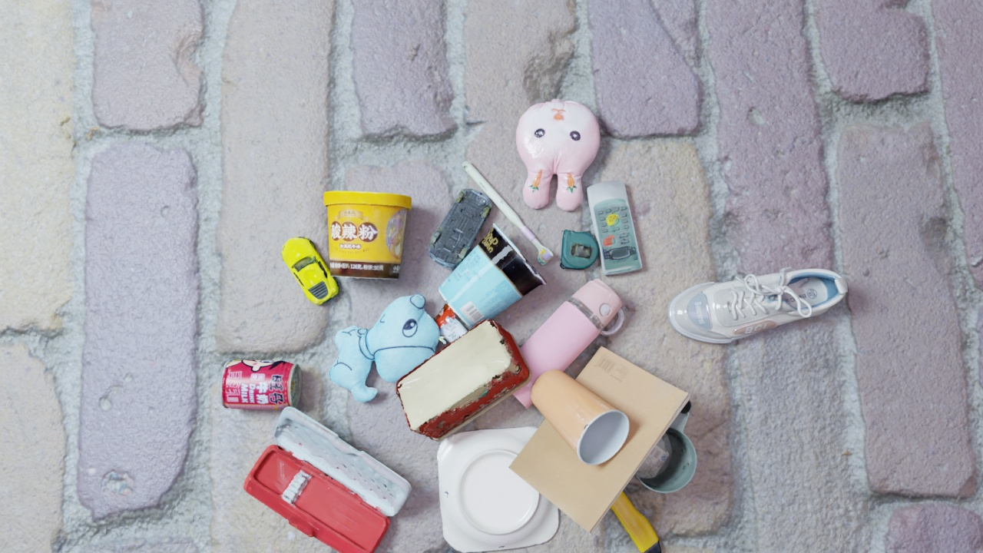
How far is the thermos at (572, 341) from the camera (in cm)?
97.5
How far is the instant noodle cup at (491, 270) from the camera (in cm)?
96.5
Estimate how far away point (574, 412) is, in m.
0.859
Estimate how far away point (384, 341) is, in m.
0.948
